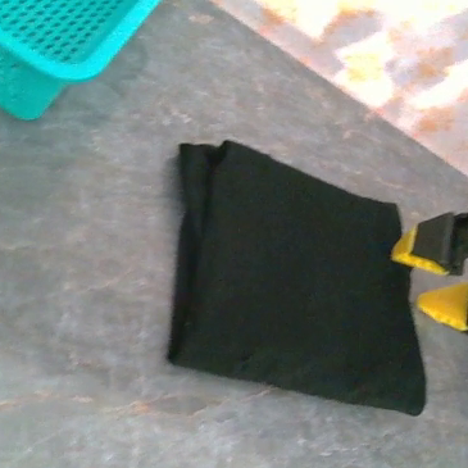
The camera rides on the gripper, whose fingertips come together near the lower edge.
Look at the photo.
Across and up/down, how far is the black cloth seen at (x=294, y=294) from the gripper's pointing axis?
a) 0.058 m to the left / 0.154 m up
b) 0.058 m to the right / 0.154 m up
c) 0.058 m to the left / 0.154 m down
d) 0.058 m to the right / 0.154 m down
d
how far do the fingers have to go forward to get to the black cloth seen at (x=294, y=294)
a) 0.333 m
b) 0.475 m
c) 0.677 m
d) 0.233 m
a
